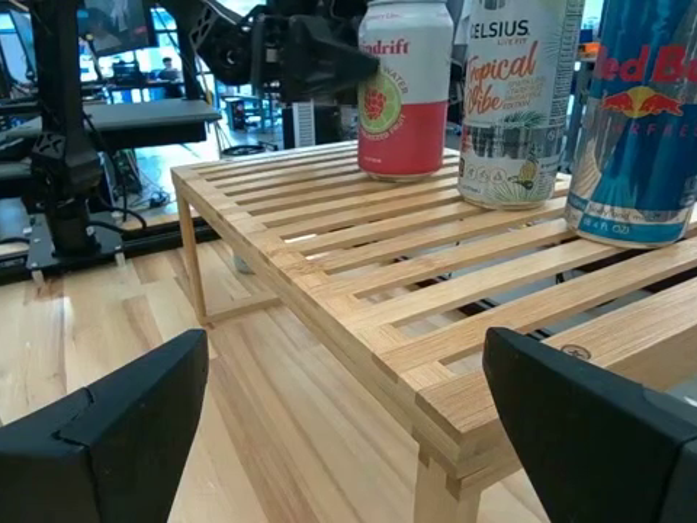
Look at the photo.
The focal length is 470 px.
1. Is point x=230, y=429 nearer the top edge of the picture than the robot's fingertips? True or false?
false
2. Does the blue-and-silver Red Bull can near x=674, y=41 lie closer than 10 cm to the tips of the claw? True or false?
false
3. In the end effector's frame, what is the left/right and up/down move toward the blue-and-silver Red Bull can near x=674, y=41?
right 13.4 cm, up 7.4 cm
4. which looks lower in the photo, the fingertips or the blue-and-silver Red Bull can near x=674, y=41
the fingertips
